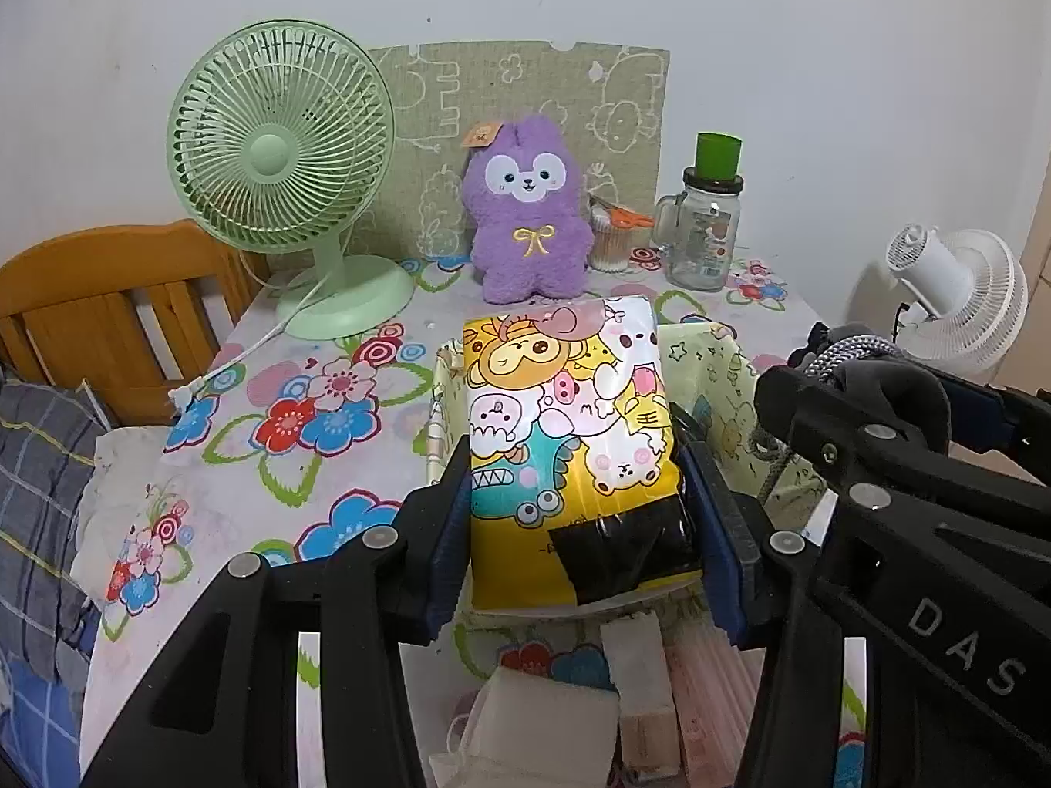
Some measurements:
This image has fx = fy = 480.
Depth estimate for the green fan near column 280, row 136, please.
29.9 centimeters.
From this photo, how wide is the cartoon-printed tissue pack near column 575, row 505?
4.5 centimeters.
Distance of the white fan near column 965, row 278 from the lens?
59.1 centimeters.
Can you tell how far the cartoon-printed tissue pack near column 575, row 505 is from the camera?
9.5 centimeters.
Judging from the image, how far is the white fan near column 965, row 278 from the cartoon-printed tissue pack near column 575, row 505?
81.9 centimeters.
